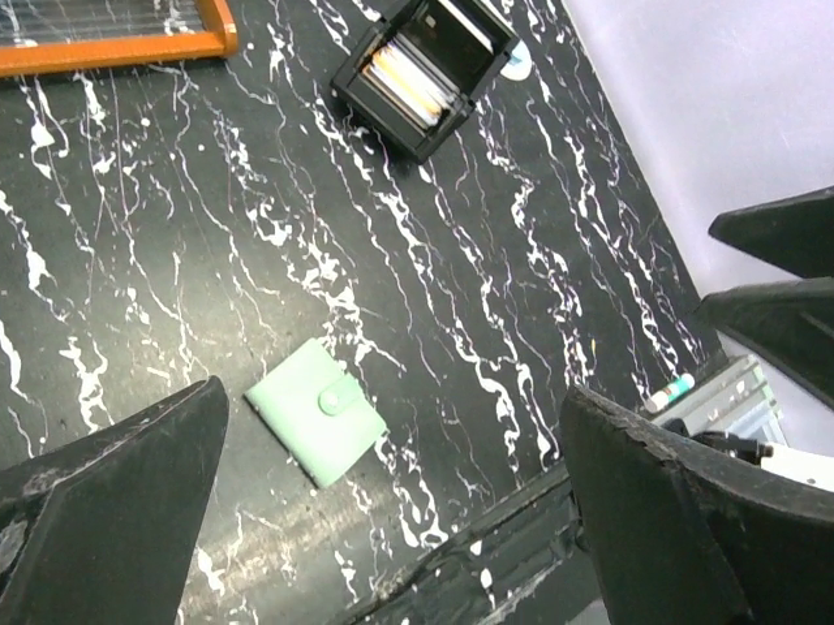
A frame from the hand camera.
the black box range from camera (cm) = 62.4
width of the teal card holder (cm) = 10.4
